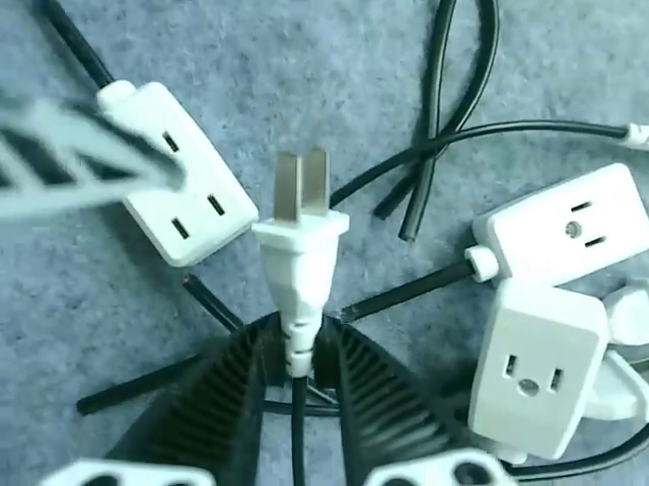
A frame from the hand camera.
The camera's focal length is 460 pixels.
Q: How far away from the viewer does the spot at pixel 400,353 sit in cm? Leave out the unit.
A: 15.9
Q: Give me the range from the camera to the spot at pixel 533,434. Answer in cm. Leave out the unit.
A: 13.6
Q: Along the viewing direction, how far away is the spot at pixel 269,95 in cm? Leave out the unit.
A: 15.4
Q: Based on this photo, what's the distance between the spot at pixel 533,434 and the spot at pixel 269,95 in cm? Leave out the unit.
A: 13.5
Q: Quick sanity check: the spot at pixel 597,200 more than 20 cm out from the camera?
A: nope
